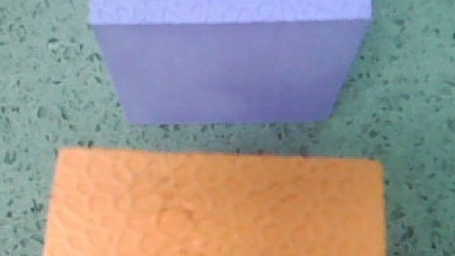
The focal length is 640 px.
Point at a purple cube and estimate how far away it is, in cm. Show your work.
Position in the image: (230, 16)
Edge pixels: (91, 17), (370, 17)
Size in pixels = 370 - 91 = 279 px
Physical size: about 6.0 cm
Depth = focal length * physical size / size in pixels = 640 * 6.0 / 279 = 13.8 cm
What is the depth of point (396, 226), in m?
0.186
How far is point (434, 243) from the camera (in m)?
0.184
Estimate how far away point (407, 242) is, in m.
0.185
